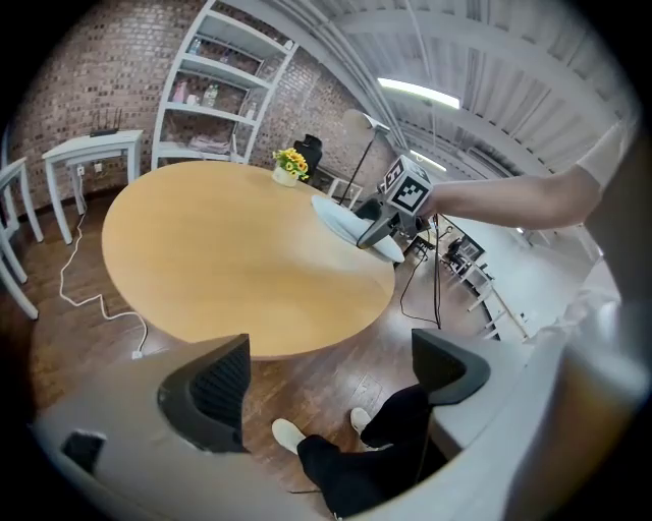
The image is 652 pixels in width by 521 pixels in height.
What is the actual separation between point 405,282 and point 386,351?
152.7 cm

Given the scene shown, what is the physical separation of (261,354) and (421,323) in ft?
6.944

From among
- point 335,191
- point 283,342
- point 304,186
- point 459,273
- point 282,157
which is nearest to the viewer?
point 283,342

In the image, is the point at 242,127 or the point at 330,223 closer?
the point at 330,223

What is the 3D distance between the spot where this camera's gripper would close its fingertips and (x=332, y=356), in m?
1.039

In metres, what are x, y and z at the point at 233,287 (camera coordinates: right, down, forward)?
(-0.149, 0.045, 0.219)

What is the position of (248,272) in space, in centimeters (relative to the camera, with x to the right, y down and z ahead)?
(-14.2, 2.3, 25.3)

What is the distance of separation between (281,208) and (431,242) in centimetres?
217.8

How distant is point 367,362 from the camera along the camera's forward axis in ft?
3.312

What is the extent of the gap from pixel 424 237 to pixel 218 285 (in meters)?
2.150

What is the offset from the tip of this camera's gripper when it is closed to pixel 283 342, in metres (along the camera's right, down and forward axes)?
(-0.070, 0.062, 0.083)

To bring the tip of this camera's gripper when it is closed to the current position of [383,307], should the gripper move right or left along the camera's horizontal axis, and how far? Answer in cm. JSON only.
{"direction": "right", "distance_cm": 12.4}

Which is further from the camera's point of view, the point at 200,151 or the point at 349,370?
the point at 200,151

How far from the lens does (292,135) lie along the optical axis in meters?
2.235

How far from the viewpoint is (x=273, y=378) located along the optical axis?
2.276ft

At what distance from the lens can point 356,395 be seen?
785 mm

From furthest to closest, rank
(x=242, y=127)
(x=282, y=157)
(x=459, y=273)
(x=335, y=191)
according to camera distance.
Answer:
(x=459, y=273)
(x=335, y=191)
(x=242, y=127)
(x=282, y=157)

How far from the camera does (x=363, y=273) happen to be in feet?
1.386

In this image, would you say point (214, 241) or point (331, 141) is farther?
point (331, 141)

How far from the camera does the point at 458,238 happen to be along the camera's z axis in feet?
16.225

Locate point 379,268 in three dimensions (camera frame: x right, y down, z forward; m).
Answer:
(0.169, 0.029, 0.493)

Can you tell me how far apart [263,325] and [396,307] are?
6.060ft

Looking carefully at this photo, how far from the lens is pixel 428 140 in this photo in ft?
11.338

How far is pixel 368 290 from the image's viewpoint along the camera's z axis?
1.218 ft

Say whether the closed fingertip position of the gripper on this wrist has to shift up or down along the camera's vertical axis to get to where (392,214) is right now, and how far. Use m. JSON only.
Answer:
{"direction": "up", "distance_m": 0.139}

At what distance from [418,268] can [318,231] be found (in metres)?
3.599

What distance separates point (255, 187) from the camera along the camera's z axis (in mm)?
542
